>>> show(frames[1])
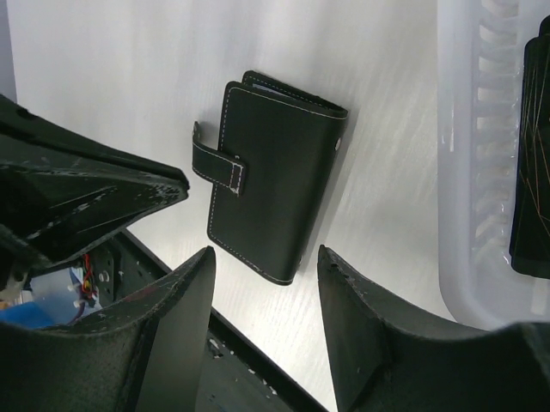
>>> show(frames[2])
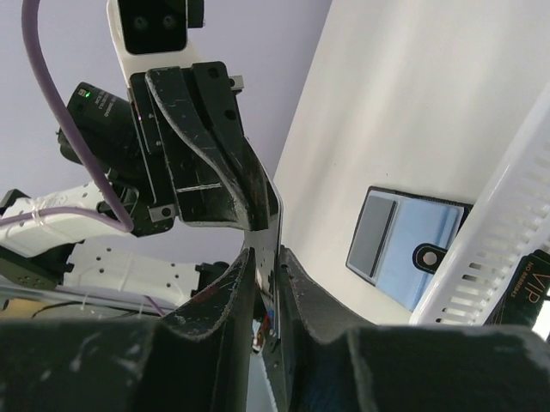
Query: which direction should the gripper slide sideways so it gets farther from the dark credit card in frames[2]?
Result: left
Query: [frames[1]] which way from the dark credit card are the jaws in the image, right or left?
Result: left
